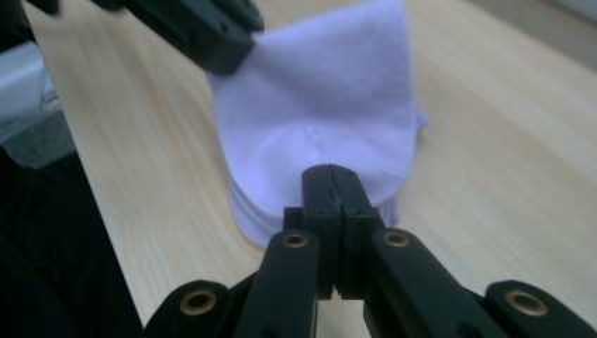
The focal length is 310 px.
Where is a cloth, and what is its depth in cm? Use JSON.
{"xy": [316, 106], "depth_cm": 10.6}
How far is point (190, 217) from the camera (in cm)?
14.6
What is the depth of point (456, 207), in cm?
13.5
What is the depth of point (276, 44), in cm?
11.1
